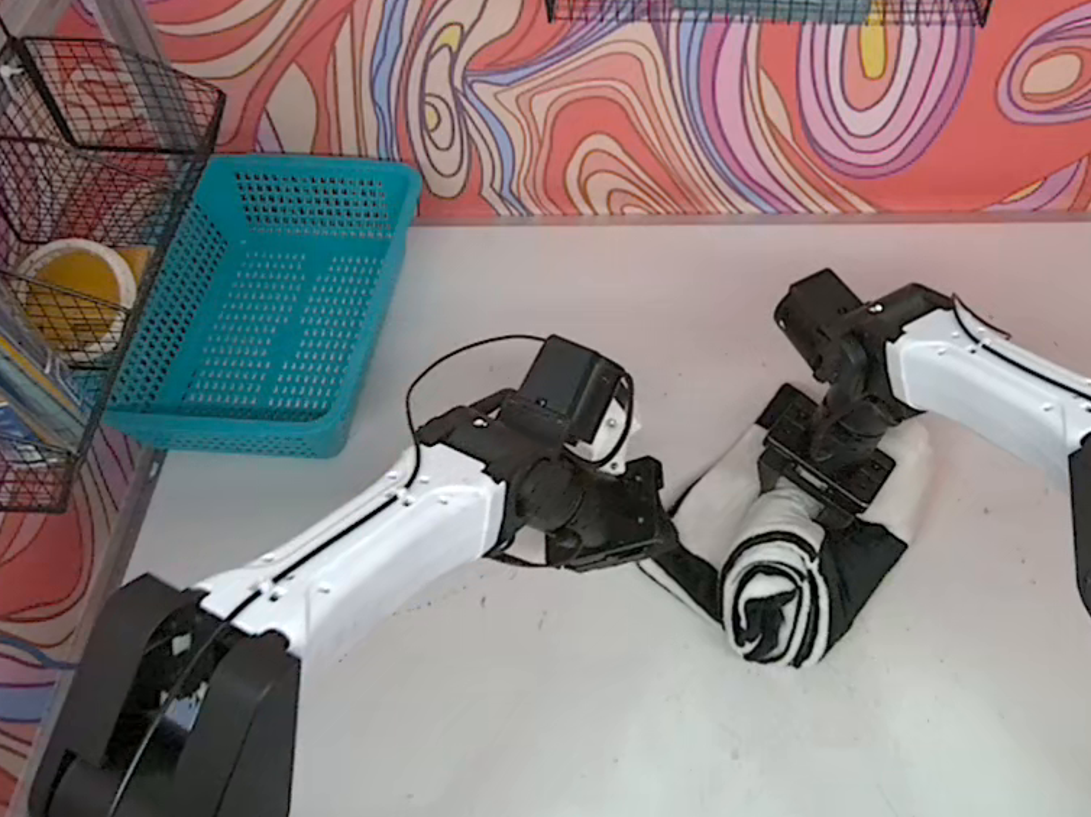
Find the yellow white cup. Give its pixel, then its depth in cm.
(78, 301), 71.6 cm
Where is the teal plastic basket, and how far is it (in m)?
(258, 328), 1.129 m
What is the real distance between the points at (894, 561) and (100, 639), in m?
0.651
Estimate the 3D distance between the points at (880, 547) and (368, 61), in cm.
70.6
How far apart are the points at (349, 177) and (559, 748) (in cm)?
62.8
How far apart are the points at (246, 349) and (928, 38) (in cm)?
78.1
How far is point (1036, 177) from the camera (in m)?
1.230
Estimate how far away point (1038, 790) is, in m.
0.834
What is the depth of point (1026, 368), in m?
0.648
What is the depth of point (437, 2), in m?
1.057
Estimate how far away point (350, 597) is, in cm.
50.6
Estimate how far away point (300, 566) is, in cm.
50.5
